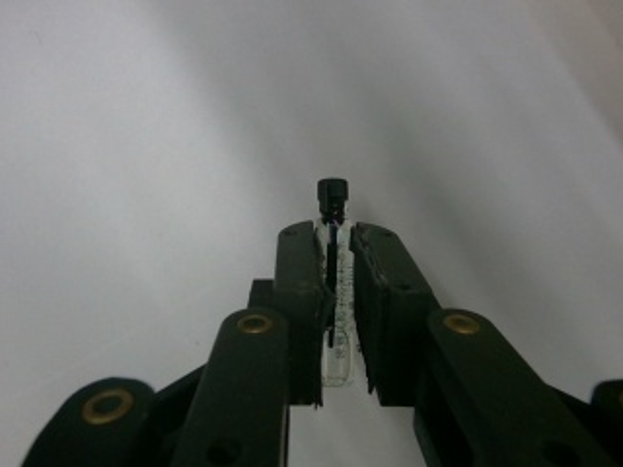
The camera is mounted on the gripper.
Which is nearest the camera out of point [302, 111] and point [308, 327]?

Point [308, 327].

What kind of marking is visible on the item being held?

Small dark printed markings

How far does point [380, 76] sit from point [302, 111]?

Roughly 3.1 cm.

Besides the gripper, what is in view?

A clear, black-capped item and a pale surface

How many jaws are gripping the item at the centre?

Two

how far away is the small vial at pixel [337, 288] from the camera in this shot

Roughly 9.3 cm.

What distance separates point [162, 253] from the camera?

Roughly 14.0 cm.

